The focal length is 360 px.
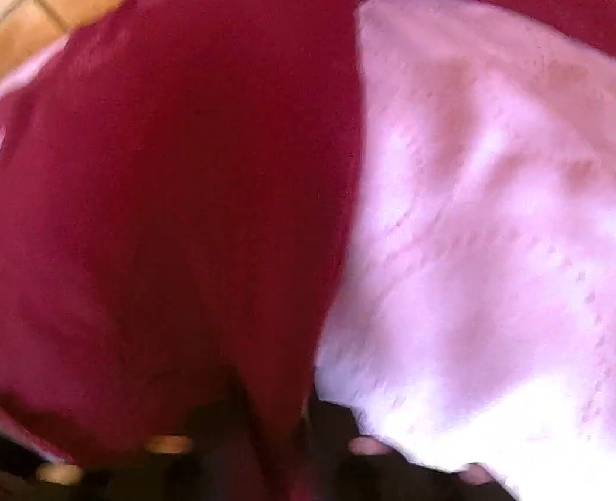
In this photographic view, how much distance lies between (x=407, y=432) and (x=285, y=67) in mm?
201

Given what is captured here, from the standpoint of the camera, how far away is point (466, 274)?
137 millimetres

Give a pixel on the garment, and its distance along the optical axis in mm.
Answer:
[160, 202], 182 mm

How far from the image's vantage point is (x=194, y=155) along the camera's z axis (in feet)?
0.62

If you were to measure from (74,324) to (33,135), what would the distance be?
0.23 m

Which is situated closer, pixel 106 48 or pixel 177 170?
pixel 177 170

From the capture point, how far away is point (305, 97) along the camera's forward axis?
188 mm

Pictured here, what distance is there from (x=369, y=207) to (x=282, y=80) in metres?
0.10

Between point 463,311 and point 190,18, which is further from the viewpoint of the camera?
point 190,18

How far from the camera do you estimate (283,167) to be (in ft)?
0.55

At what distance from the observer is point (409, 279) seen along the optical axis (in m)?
0.14

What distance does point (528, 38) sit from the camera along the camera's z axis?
0.624 ft

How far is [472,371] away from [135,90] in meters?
0.28

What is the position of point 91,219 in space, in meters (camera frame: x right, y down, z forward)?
(-0.128, -0.022, 0.191)

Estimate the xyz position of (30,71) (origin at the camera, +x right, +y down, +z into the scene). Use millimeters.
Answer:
(-500, -361, 476)

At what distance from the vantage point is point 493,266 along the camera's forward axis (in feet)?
0.45

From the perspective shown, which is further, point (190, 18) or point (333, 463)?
point (190, 18)

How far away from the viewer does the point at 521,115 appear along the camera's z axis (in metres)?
0.16
